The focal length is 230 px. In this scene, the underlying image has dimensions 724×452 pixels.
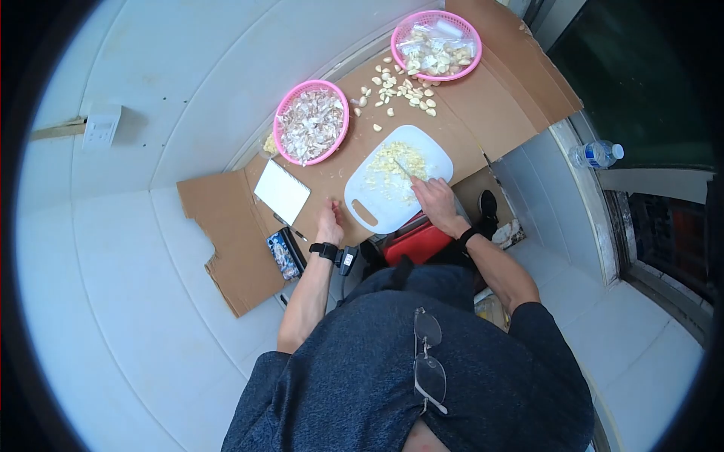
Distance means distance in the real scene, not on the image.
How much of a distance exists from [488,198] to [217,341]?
1477 mm

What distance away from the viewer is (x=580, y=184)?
45.0 cm

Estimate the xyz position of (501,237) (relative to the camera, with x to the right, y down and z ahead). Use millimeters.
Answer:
(847, 25, 1311)

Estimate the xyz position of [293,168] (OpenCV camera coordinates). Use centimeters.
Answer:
(-24.9, -21.1, 71.3)

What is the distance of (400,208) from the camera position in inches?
25.83

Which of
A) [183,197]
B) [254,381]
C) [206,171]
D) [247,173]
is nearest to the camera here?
[254,381]

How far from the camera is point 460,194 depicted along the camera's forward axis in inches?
53.62

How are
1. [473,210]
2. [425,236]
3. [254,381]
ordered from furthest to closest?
1. [473,210]
2. [425,236]
3. [254,381]

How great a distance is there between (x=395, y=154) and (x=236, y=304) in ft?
2.053

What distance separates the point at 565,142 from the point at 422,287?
574 millimetres

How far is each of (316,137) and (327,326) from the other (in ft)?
1.584

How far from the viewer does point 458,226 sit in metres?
0.532

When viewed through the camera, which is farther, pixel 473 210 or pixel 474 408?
pixel 473 210

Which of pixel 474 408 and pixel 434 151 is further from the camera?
pixel 434 151

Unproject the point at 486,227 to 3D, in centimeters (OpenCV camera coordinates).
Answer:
(69.5, -3.7, 125.7)

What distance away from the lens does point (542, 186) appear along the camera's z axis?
71.2 centimetres

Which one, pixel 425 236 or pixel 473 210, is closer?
pixel 425 236

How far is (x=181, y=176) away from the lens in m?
0.530

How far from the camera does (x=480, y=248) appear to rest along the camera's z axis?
18.35 inches

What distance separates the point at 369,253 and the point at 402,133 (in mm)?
950

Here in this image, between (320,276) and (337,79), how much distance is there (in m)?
0.614

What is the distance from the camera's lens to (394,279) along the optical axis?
1.549 ft

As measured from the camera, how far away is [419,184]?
1.787 ft
